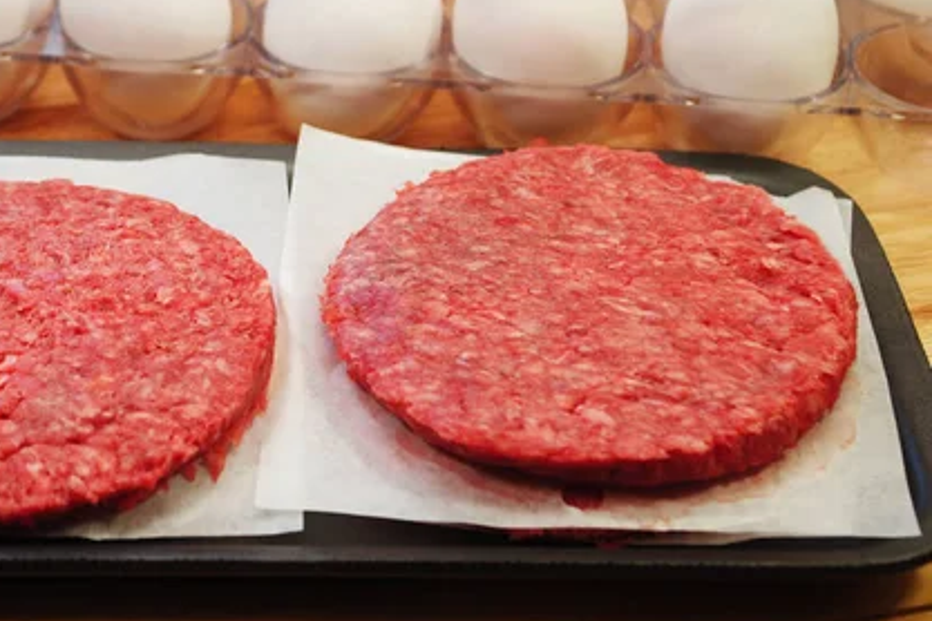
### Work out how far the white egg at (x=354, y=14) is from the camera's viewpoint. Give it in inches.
Approximately 19.6 in

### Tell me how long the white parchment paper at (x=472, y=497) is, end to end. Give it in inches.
Approximately 5.2 in

